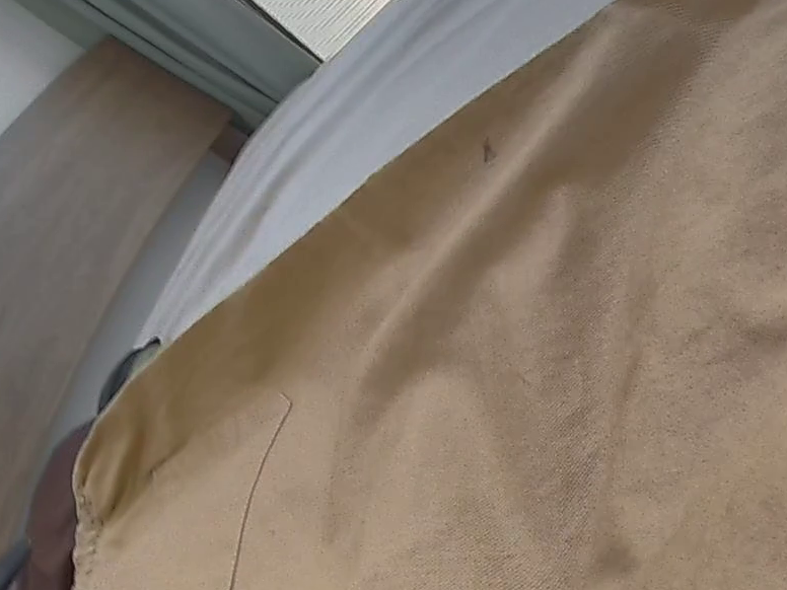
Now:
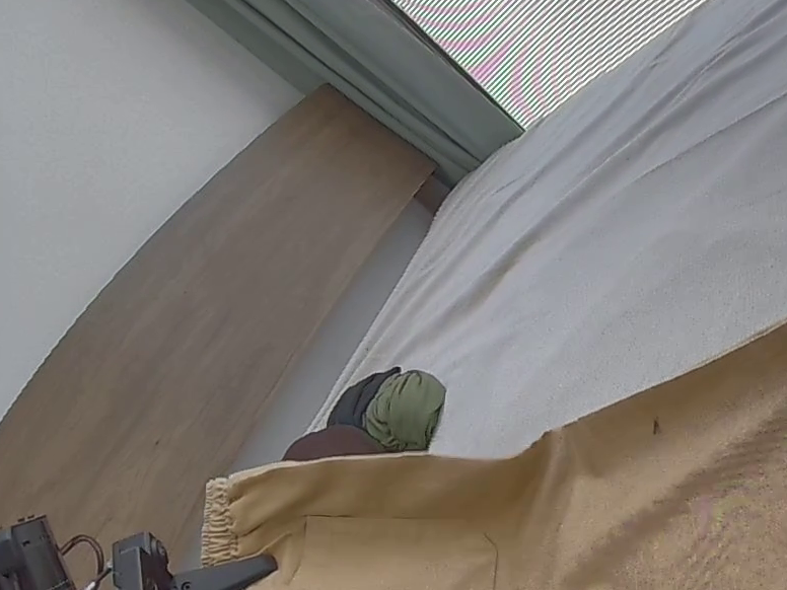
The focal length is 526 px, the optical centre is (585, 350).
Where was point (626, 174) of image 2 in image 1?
[384, 82]
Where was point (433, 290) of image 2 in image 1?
[211, 248]
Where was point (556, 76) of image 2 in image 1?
[360, 4]
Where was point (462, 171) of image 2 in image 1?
[260, 115]
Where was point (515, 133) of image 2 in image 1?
[315, 66]
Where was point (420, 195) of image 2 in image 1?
[215, 147]
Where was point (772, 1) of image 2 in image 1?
out of view
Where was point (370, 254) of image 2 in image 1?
[161, 219]
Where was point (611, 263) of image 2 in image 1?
[346, 179]
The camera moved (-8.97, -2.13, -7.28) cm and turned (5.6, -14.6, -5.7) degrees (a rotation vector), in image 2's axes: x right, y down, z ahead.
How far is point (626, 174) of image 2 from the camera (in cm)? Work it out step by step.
Same point in image 1: (384, 82)
Lens distortion: too large to triangulate
Depth ≈ 57.0 cm
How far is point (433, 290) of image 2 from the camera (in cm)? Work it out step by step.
Same point in image 1: (211, 248)
Lens distortion: too large to triangulate
Depth ≈ 85.7 cm
